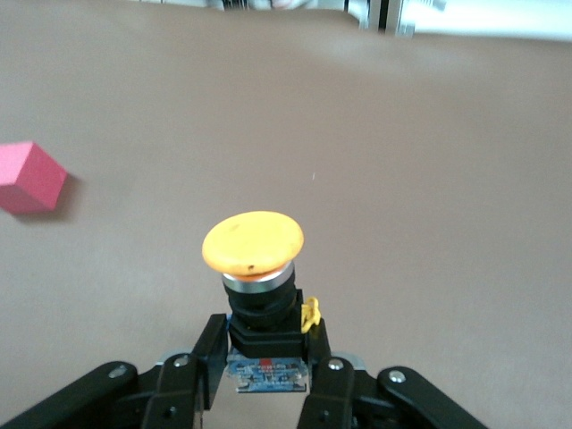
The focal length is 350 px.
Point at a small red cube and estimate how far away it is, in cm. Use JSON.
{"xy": [32, 179], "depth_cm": 38.7}
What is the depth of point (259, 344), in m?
0.139
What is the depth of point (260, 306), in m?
0.133
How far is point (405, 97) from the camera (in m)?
0.430
